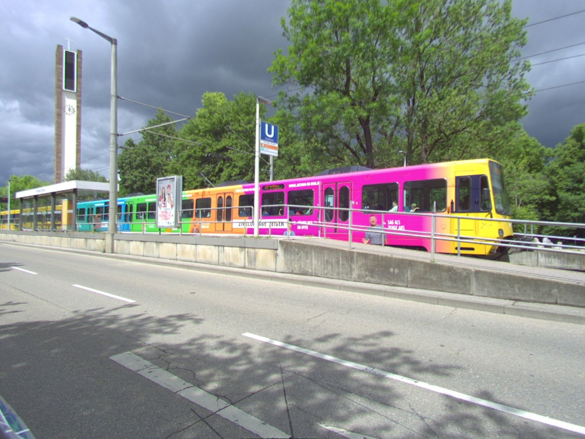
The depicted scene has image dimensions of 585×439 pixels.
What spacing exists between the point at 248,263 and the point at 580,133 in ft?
202

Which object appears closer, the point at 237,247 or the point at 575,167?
the point at 237,247

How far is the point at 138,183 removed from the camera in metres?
33.2

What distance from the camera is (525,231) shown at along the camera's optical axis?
13.5 m

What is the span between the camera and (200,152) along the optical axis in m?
29.5

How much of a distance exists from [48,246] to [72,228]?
9.96 ft

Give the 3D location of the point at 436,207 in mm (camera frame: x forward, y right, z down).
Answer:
(12223, 4750, -386)

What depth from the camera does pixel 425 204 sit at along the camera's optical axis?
600 inches

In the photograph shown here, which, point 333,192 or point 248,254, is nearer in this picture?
point 248,254

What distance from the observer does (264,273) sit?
9448mm

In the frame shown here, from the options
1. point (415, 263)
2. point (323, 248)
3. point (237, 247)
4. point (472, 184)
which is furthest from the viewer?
point (472, 184)

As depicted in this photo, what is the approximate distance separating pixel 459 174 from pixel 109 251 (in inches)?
566

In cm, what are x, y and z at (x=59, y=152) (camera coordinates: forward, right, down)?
(6945, -4534, -1263)

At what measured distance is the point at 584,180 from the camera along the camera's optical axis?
51.1 metres

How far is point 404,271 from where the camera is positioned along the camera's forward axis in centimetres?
741

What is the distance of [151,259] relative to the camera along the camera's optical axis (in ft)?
43.1

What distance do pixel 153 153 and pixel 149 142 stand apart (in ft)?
11.4

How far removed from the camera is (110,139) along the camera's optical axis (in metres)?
16.5

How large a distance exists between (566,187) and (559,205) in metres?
3.08

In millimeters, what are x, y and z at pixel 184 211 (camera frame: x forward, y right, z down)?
(12533, -3736, -280)

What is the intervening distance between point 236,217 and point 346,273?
11600 mm

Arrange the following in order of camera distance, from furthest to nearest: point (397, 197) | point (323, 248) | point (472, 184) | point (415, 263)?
point (397, 197)
point (472, 184)
point (323, 248)
point (415, 263)

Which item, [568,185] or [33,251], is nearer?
[33,251]
